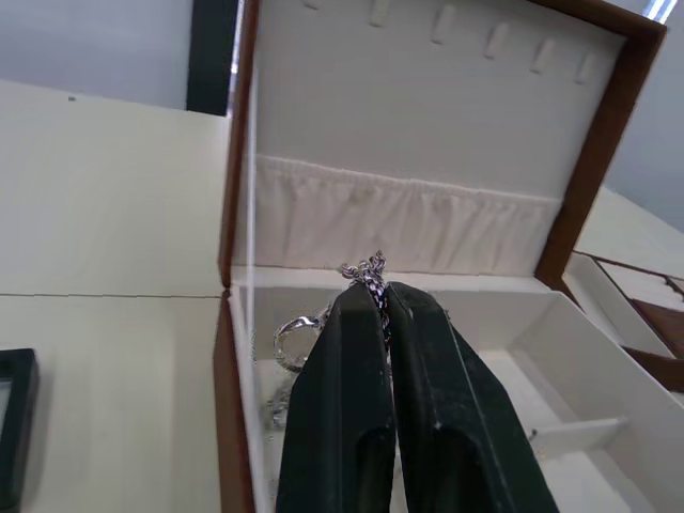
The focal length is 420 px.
<question>Where along the depth axis is the surface at <431, 359>, counting from the camera?</question>
<answer>Depth: 6.8 cm.</answer>
<question>distance from camera to the surface at <444, 88>?</question>
<answer>Close to 22.9 cm.</answer>
<question>Check which of the surface at <495, 251> and the surface at <266, 226> is farther from the camera.</question>
<answer>The more distant is the surface at <495, 251>.</answer>
<question>Which sits in front relative to the camera, the surface at <502, 313> or the surface at <284, 17>?</question>
<answer>Pretty sure it's the surface at <284, 17>.</answer>
